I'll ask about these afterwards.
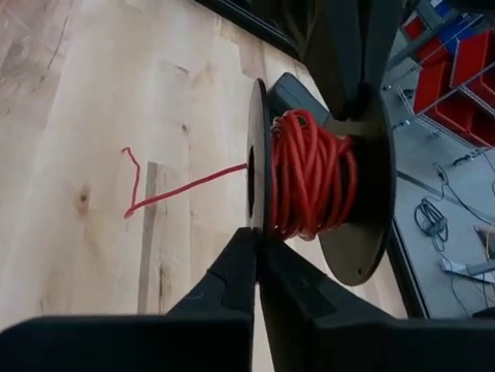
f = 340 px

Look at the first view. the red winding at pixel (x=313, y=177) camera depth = 4 inches
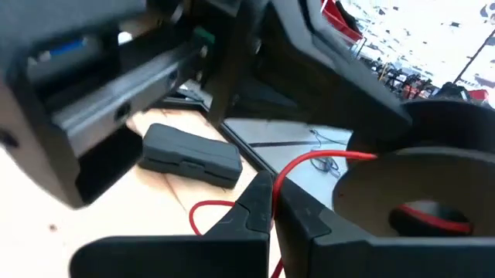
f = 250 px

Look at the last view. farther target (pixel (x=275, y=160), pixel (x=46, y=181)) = pixel (x=275, y=160)
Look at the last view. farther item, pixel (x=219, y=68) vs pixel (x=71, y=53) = pixel (x=219, y=68)
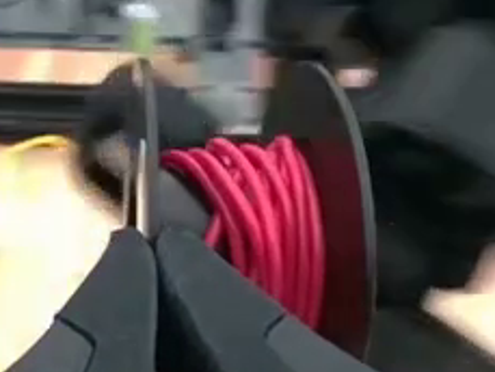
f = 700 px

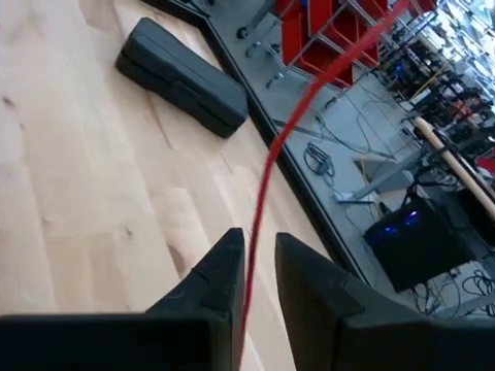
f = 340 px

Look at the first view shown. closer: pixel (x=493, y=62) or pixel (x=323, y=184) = pixel (x=323, y=184)
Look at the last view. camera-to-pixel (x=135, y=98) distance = 14 inches
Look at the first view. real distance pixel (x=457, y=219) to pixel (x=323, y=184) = 124 inches
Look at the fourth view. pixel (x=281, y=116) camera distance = 107 inches
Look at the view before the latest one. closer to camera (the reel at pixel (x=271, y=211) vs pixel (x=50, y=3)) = the reel at pixel (x=271, y=211)
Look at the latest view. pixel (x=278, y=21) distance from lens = 120 inches
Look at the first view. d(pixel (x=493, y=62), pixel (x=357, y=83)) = 118 inches
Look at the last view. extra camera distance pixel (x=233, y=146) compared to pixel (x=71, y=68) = 4 inches
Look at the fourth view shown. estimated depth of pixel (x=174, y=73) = 14 inches
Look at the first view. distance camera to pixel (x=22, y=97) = 10 inches
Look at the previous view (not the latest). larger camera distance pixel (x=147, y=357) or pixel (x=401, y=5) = pixel (x=401, y=5)
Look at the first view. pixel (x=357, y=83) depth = 4 inches
